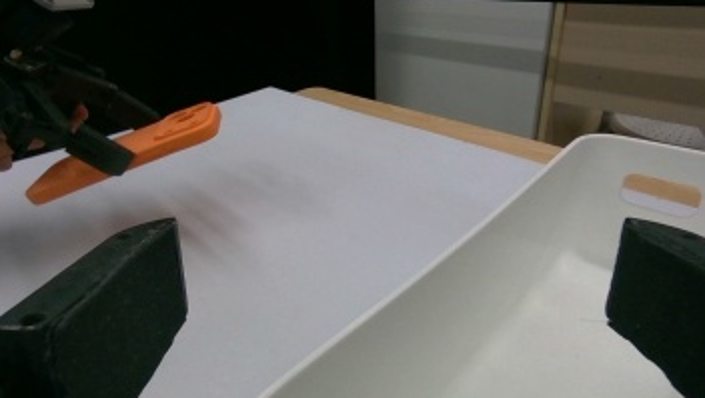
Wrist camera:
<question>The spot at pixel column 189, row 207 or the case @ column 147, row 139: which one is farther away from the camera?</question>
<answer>The spot at pixel column 189, row 207</answer>
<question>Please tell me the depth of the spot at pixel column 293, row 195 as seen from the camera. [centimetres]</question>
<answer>Roughly 43.1 centimetres</answer>
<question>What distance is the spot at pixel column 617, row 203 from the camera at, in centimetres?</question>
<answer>Roughly 28.3 centimetres</answer>
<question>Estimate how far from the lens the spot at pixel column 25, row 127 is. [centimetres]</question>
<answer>Roughly 27.8 centimetres</answer>
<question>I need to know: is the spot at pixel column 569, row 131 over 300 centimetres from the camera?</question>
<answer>No</answer>
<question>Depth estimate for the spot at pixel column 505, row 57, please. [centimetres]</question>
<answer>Roughly 150.5 centimetres</answer>
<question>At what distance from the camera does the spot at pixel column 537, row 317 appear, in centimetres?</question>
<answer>Roughly 26.9 centimetres</answer>
